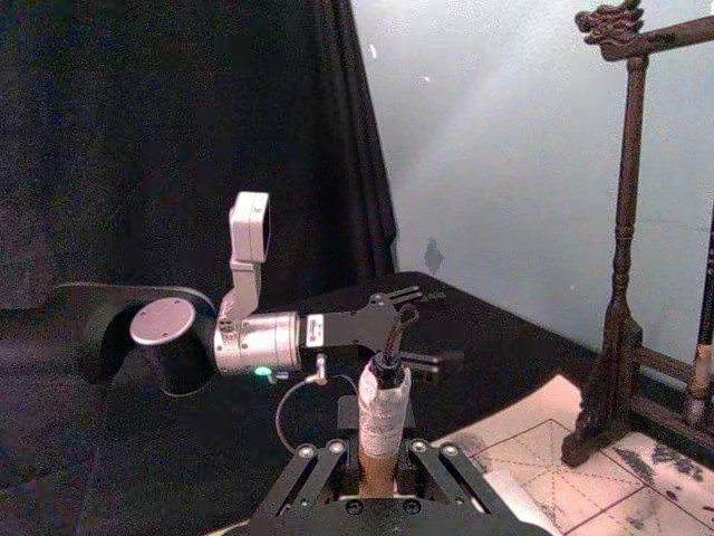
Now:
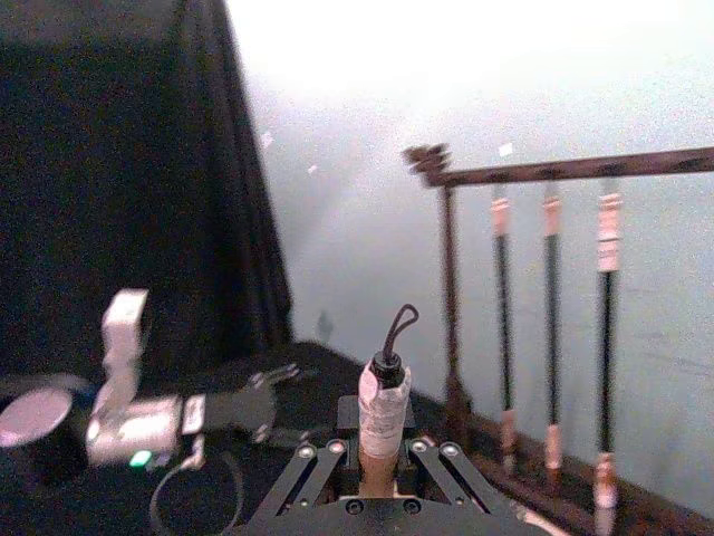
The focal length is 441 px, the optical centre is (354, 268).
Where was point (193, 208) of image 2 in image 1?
[297, 131]
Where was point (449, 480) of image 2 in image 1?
on the gripper
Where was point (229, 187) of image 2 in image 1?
[333, 107]
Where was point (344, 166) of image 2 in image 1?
[467, 70]
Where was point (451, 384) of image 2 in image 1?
[615, 312]
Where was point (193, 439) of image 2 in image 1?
[315, 356]
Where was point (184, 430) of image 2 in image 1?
[307, 345]
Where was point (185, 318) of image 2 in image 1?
[290, 245]
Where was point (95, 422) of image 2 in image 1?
[221, 330]
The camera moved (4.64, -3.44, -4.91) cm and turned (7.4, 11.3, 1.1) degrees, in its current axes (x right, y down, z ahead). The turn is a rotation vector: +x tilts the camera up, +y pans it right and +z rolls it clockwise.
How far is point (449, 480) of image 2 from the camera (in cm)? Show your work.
Match in image 1: it moves with the camera, so can't triangulate
Depth by eye ≈ 11.7 cm
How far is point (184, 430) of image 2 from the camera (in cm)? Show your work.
Match in image 1: (307, 345)
Lens distortion: small
Corrected for the turn = (307, 345) rotated by (-7.4, -11.3, -1.1) degrees = (215, 412)
Disparity in x = 215 − 184 = 31 px
Pixels from centre = 215 − 354 = -139 px
Depth = (focal length × move right − pixels from centre × move ahead) ÷ disparity = (441 × 4.64 − (-139) × (-4.91)) ÷ 31 = (2046.24 − 682.49) ÷ 31 = 1363.75 ÷ 31 = 44.0 cm
